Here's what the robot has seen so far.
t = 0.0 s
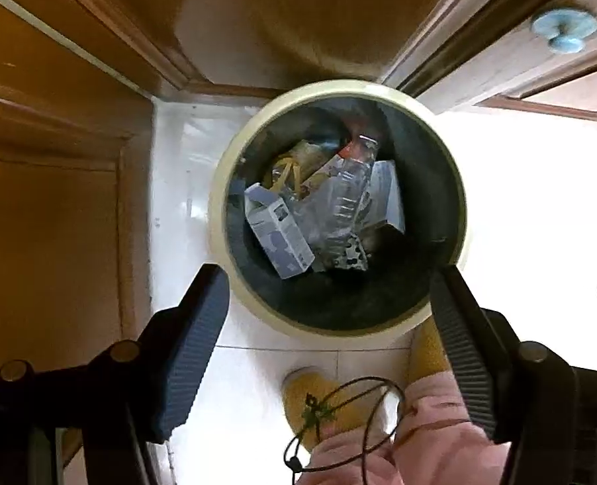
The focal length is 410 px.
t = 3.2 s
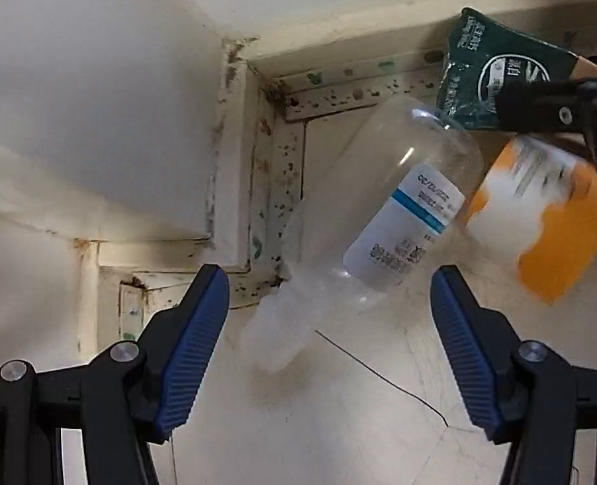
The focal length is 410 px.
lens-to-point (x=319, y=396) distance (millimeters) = 194
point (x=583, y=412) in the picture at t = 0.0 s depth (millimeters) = 63
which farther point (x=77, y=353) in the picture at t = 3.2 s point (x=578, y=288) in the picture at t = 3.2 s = point (x=77, y=353) in the picture at t = 3.2 s
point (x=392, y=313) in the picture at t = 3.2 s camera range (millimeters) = 187
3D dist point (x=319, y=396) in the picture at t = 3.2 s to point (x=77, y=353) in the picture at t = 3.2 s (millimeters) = 154
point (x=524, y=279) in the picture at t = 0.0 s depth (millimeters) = 638
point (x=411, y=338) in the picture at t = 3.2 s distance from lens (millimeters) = 182
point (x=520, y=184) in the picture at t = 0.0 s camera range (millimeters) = 606
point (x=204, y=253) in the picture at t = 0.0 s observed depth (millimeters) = 645
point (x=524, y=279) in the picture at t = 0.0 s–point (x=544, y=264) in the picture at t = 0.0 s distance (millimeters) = 50
